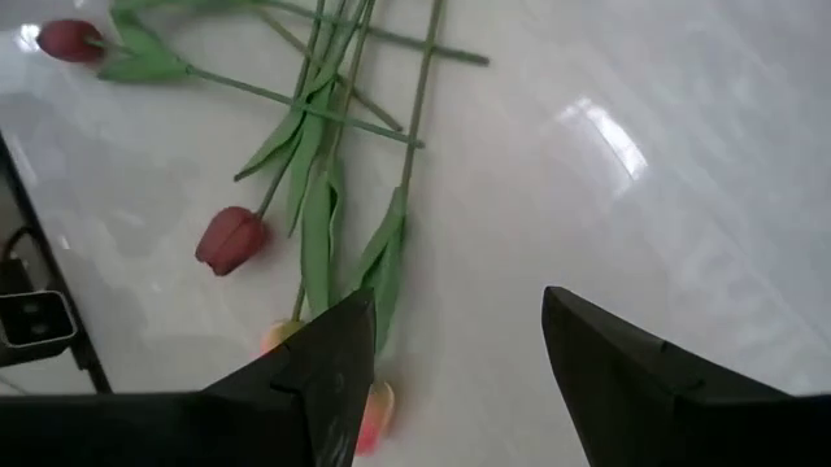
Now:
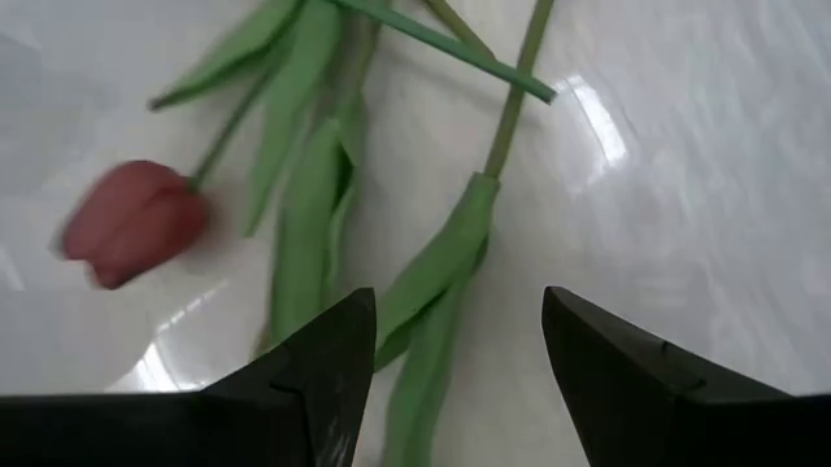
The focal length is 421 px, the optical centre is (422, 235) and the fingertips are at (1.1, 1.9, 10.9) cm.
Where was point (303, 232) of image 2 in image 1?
[315, 230]
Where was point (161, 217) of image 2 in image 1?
[244, 235]
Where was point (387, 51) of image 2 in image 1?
[352, 135]
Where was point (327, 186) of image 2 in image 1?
[325, 206]
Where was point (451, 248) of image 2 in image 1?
[388, 227]
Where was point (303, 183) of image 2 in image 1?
[314, 205]
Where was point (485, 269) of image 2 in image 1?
[412, 238]
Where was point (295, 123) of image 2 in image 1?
[307, 177]
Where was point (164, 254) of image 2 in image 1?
[247, 254]
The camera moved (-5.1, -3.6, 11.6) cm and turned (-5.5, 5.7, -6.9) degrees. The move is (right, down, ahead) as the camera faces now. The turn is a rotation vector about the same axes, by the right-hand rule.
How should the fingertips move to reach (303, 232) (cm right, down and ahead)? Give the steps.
In image 1: (315, 230)
Lens distortion: small
Corrected for the turn = (315, 230) rotated by (5.5, -5.7, 6.9) degrees = (272, 173)
Shift in y = 173 - 232 = -59 px
Pixels from centre = 173 - 235 = -62 px
Depth = (focal length * move down - pixels from centre * move ahead) / shift = (421 * (-3.6) - (-62) * 11.6) / (-59) = (-1515.6 - (-719.2)) / (-59) = -796.4 / (-59) = 13.5 cm
Right of the camera = (x - centre x) * depth / focal length = (303 - 422) * 13.5 / 421 = -3.8 cm
Down from the camera = (y - centre y) * depth / focal length = (232 - 235) * 13.5 / 421 = -0.1 cm
From the fingertips = (right, down, depth) - fingertips = (-3.8, -0.1, 13.5) - (1.1, 1.9, 10.9) = (-4.9, -2.0, 2.6) cm
Is that point where the fingertips would close? no
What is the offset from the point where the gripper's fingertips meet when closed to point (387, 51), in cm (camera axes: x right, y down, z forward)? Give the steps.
In image 1: (352, 135)
Lens distortion: small
Corrected for the turn = (352, 135) rotated by (5.5, -5.7, 6.9) degrees = (321, 78)
Shift in x = 321 - 387 = -66 px
Pixels from centre = 321 - 422 = -101 px
Depth = (focal length * move right - pixels from centre * move ahead) / shift = (421 * (-5.1) - (-101) * 11.6) / (-66) = (-2147.1 - (-1171.6)) / (-66) = -975.5 / (-66) = 14.8 cm
Right of the camera = (x - centre x) * depth / focal length = (387 - 422) * 14.8 / 421 = -1.2 cm
Down from the camera = (y - centre y) * depth / focal length = (51 - 235) * 14.8 / 421 = -6.5 cm
From the fingertips = (right, down, depth) - fingertips = (-1.2, -6.5, 14.8) - (1.1, 1.9, 10.9) = (-2.3, -8.4, 3.9) cm
Is that point where the fingertips would close? no
